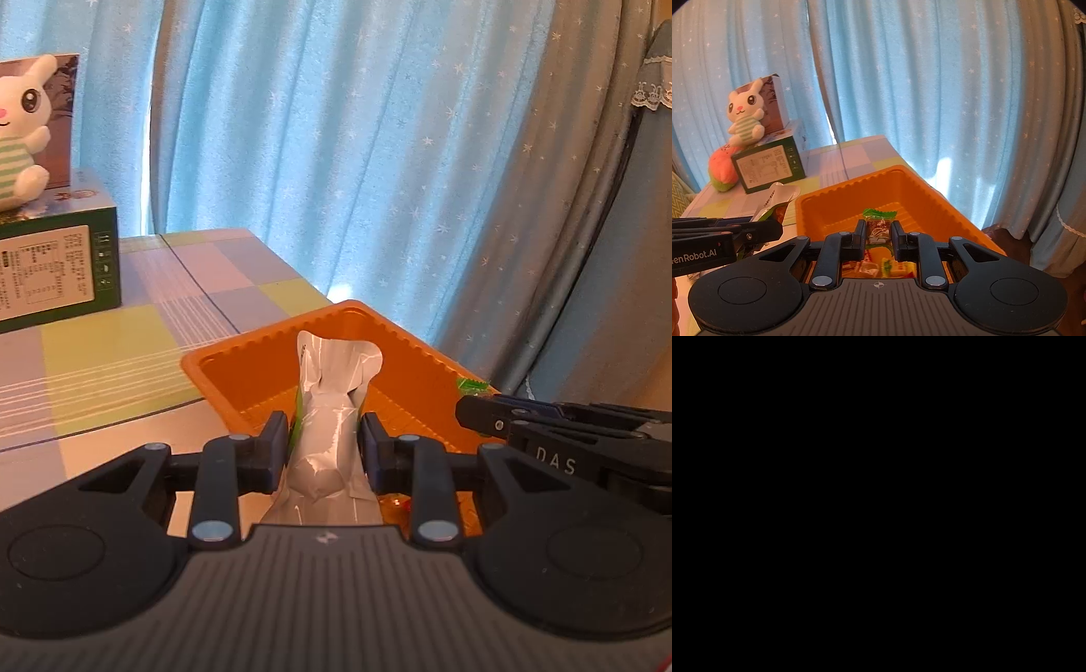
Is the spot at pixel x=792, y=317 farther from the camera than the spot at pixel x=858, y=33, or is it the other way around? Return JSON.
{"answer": "spot at pixel x=858, y=33"}
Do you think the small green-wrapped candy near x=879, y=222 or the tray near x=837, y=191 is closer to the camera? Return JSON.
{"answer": "small green-wrapped candy"}
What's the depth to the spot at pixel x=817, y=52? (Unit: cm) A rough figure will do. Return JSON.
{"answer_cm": 56}
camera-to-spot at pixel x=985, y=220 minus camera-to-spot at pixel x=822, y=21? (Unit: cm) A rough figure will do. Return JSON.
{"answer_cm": 49}
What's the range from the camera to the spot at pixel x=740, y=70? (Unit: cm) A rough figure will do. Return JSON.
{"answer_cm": 63}
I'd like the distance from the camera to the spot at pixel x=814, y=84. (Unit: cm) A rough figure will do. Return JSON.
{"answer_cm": 62}
